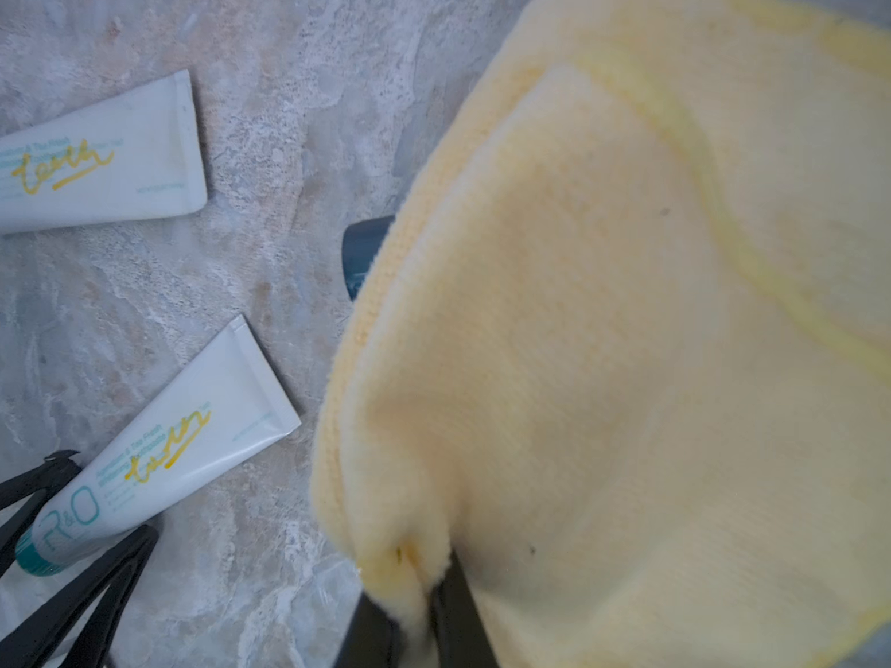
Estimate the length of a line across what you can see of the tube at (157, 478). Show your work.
Physical size ≈ 13.0 cm
Edge pixels: (72, 563), (270, 368)
Size in the image = sqrt((270 - 72)^2 + (563 - 368)^2) = 278 px
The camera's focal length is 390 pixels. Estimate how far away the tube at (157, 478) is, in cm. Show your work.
Depth = focal length * physical size / size in the image = 390 * 13.0 / 278 = 18.2 cm
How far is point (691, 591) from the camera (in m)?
0.102
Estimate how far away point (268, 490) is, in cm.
17.4
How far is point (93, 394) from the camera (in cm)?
19.9
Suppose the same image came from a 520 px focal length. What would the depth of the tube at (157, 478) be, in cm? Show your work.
Depth = focal length * physical size / size in the image = 520 * 13.0 / 278 = 24.3 cm
